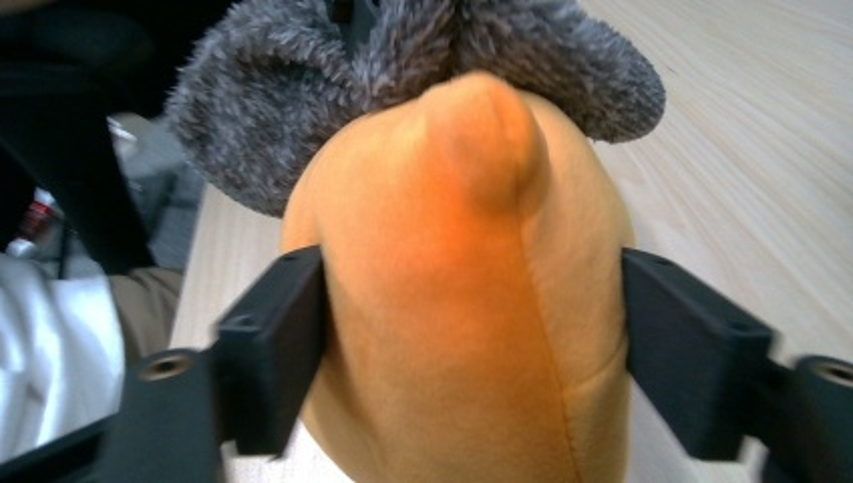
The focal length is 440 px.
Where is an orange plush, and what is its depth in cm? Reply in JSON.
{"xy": [457, 206], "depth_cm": 7.3}
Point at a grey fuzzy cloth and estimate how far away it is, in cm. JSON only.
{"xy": [274, 87], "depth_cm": 12.7}
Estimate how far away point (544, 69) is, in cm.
10.3
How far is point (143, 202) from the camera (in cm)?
128.4
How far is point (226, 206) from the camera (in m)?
0.264
